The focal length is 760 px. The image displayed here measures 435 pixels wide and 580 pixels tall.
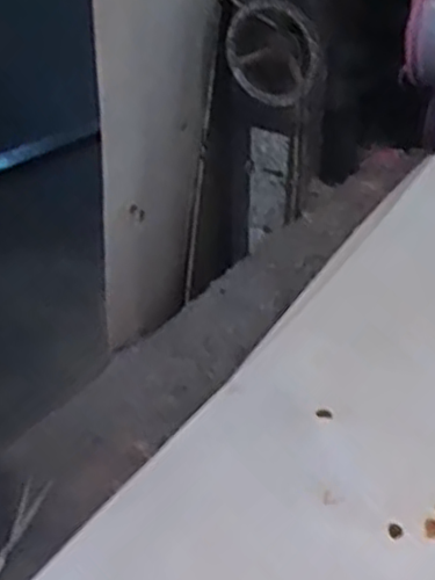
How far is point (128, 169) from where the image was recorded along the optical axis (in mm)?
1267

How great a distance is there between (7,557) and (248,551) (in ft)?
0.797

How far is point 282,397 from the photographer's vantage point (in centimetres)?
75.1

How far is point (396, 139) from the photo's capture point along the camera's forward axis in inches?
64.88

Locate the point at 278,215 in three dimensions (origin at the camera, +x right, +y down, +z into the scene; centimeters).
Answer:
(11.7, -14.1, 143.3)

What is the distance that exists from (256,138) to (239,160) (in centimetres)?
12.7

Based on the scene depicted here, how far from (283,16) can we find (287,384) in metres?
0.633

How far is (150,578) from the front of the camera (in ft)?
1.889

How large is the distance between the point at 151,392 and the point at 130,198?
0.515 metres

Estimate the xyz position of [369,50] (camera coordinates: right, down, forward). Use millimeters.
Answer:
(285, -448, 1409)

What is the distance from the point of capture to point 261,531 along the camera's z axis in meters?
0.613

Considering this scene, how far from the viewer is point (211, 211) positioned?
152.8 centimetres

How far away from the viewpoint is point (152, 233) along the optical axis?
143.4cm

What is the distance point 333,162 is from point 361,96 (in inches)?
6.85

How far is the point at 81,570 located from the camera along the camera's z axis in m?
0.579

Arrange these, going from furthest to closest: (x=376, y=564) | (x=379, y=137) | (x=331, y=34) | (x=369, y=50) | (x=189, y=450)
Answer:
(x=379, y=137) → (x=369, y=50) → (x=331, y=34) → (x=189, y=450) → (x=376, y=564)

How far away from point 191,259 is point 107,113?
1.583 ft

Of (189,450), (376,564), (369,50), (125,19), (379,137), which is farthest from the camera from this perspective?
(379,137)

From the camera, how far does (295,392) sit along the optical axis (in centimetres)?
75.8

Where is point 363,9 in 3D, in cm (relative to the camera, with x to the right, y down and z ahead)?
(26.3, -50.2, 135.3)

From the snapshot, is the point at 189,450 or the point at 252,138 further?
the point at 252,138

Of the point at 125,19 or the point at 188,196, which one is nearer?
the point at 125,19
